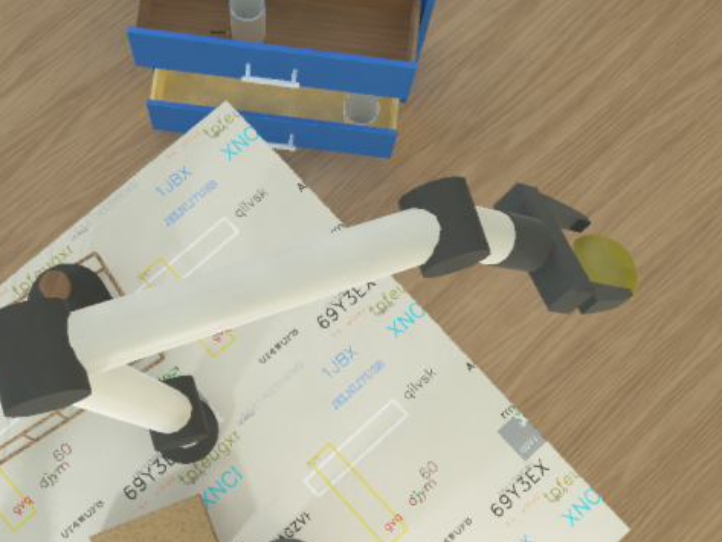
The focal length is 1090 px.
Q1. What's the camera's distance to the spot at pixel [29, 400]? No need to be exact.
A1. 0.7 meters

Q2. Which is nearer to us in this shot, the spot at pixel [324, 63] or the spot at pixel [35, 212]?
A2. The spot at pixel [324, 63]

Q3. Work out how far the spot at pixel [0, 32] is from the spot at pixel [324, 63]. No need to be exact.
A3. 0.9 meters

